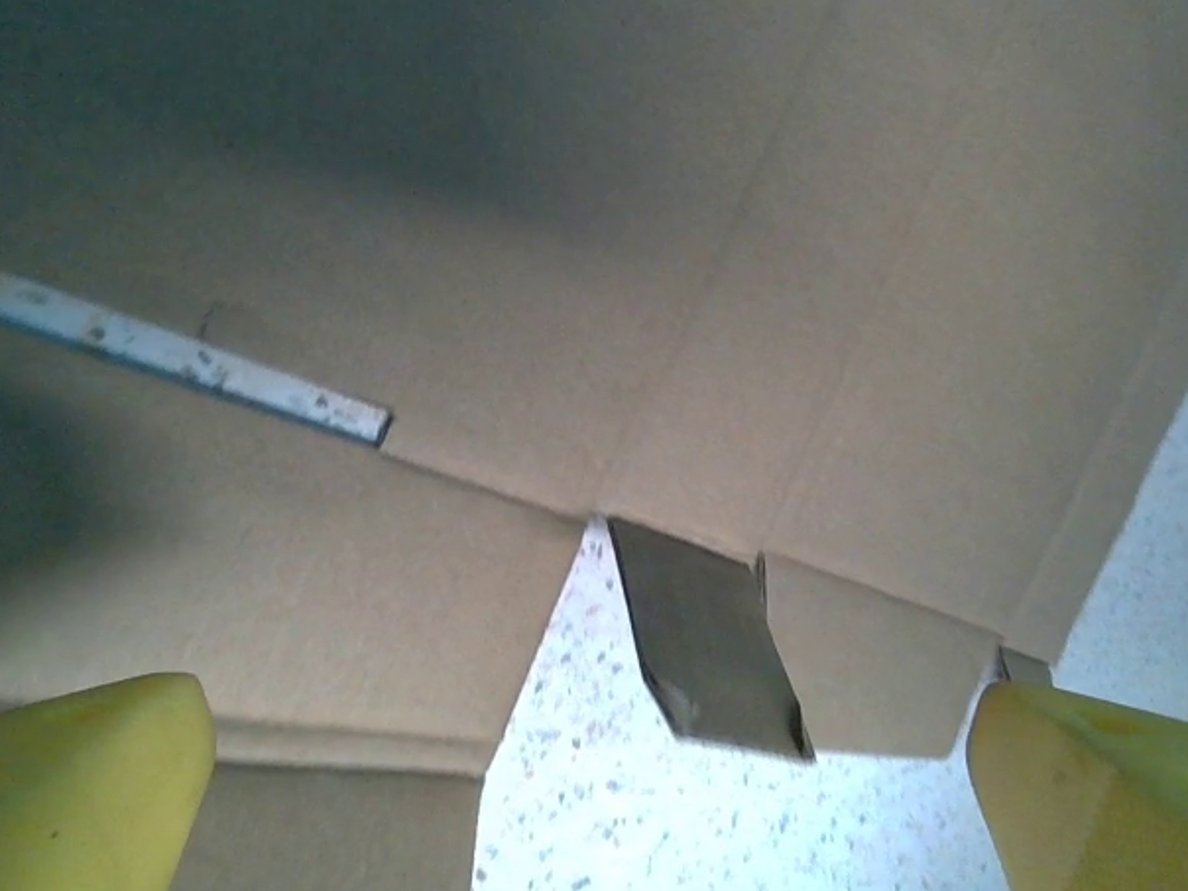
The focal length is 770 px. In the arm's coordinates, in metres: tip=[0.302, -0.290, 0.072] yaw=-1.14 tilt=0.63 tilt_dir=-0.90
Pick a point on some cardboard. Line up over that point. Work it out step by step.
Cardboard: at (797, 272)
Spot straight below the gripper: (399, 541)
Error right in the picture ≈ 0.098 m
Error up in the picture ≈ 0.042 m
Picture right, in the arm's axes = (cos(yaw), sin(yaw)) = (cos(-1.14), sin(-1.14)) = (0.418, -0.909)
Picture up, in the arm's axes = (-sin(yaw), cos(yaw)) = (0.909, 0.418)
Move = error right × picture right + error up × picture up = 0.098 × (0.418, -0.909) + 0.042 × (0.909, 0.418) = (0.079, -0.072) m
Goal = tip + move = (0.302, -0.290) + (0.079, -0.072) = (0.381, -0.362) m
Distance to move = √(0.079² + (-0.072)²) = 0.107 m
Lined up before the move (within 0.02 m)? 0.107 ≥ 0.02, so no
